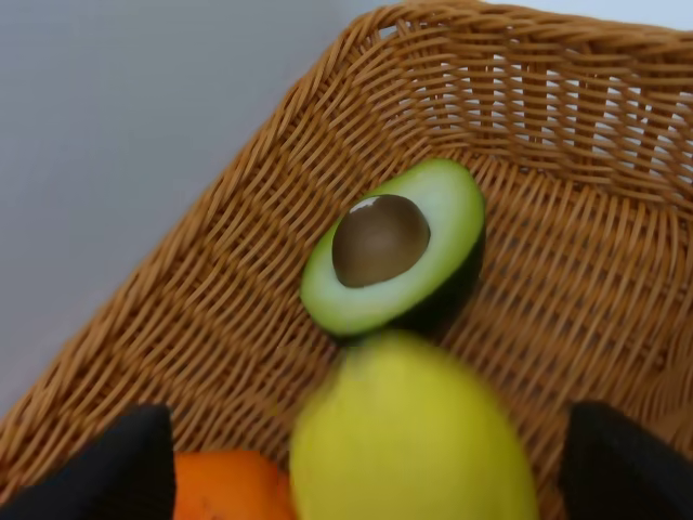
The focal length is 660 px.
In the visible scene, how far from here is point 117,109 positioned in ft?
0.957

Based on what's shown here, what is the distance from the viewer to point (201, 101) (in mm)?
328

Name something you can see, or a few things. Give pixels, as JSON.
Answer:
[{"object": "blurred lemon", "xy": [413, 434]}]

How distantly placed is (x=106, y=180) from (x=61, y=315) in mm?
64

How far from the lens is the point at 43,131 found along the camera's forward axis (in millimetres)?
267

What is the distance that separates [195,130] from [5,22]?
0.333ft

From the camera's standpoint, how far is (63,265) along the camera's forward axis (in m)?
0.292

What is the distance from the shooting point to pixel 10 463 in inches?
10.30

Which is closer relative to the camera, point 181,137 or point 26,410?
point 26,410

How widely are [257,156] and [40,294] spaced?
0.115 metres

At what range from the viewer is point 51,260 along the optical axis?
0.938ft

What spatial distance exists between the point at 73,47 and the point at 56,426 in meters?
0.154

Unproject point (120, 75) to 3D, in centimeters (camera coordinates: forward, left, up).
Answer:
(28.8, 9.9, 7.8)

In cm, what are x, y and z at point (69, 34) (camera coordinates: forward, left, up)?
(26.5, 11.1, 8.8)

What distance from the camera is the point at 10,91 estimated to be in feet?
0.826

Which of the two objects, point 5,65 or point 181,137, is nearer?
point 5,65

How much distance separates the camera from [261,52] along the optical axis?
13.83 inches

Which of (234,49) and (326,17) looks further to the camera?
(326,17)
